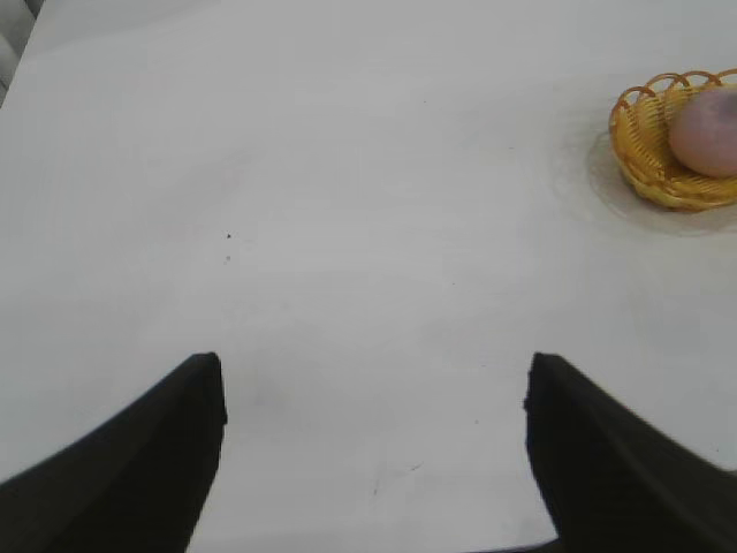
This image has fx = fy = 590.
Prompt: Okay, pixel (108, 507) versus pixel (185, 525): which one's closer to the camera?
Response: Pixel (108, 507).

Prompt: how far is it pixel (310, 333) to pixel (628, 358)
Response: Around 19.8 centimeters.

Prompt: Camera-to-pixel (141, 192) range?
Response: Around 45.1 centimeters.

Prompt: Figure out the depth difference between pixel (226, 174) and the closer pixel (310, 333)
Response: Around 8.0 centimeters.

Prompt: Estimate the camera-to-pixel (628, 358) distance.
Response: Around 36.7 centimeters.

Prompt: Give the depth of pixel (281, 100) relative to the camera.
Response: Around 50.8 centimeters.

